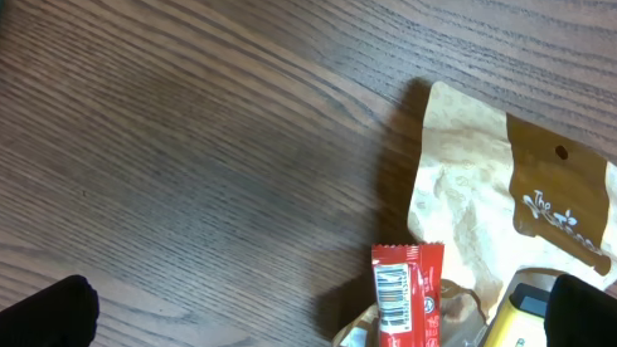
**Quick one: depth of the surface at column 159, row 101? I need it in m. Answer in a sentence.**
It's roughly 0.212 m from the lens.

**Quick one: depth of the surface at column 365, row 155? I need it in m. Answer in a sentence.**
It's roughly 0.222 m from the lens.

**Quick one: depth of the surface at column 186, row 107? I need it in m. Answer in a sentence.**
It's roughly 0.213 m from the lens.

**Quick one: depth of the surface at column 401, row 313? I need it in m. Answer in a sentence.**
It's roughly 0.193 m from the lens.

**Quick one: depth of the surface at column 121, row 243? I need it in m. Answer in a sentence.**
It's roughly 0.233 m from the lens.

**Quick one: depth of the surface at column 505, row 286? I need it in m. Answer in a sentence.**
It's roughly 0.190 m from the lens.

